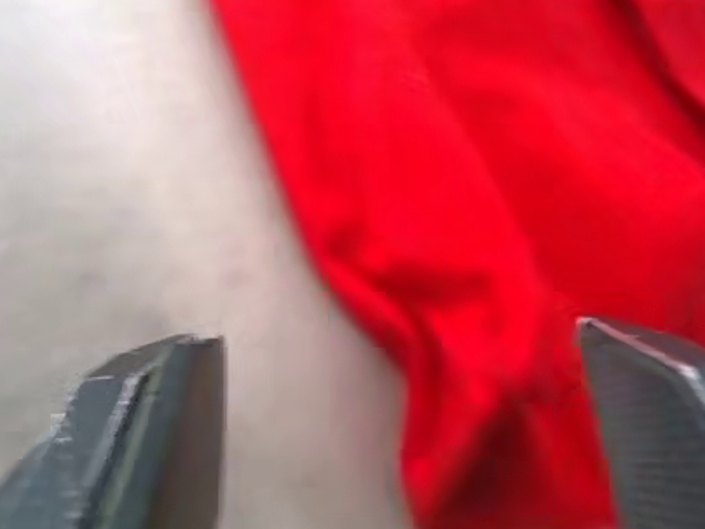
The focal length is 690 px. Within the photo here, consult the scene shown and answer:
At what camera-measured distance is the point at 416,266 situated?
12.1 centimetres

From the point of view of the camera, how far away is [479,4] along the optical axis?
7.06 inches

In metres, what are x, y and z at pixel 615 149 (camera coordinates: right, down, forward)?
(0.062, -0.027, 0.167)

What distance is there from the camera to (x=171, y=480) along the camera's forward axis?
0.07 metres

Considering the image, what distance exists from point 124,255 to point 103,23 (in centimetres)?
5.0

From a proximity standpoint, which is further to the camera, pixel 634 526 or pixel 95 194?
pixel 95 194

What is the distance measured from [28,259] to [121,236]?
15mm

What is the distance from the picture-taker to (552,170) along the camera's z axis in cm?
15.8

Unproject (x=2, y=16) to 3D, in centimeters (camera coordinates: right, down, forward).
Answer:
(-6.3, -4.5, 12.5)

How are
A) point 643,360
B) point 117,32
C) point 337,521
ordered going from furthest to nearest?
point 117,32, point 337,521, point 643,360

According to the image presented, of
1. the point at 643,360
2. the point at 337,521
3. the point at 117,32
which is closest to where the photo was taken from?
the point at 643,360

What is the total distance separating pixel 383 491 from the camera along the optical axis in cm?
11.0

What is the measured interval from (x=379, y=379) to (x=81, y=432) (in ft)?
0.20

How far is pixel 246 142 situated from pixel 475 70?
0.06m

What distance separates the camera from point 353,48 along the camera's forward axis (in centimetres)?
14.5

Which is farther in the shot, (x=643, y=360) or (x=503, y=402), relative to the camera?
(x=503, y=402)

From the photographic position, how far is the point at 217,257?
12.0 cm

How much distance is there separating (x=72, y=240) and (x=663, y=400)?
3.49 inches

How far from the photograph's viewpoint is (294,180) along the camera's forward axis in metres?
0.13

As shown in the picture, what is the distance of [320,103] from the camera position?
0.14 meters

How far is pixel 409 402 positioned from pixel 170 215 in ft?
0.17

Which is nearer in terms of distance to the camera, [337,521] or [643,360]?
[643,360]

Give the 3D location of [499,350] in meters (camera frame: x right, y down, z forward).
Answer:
(0.024, 0.014, 0.115)
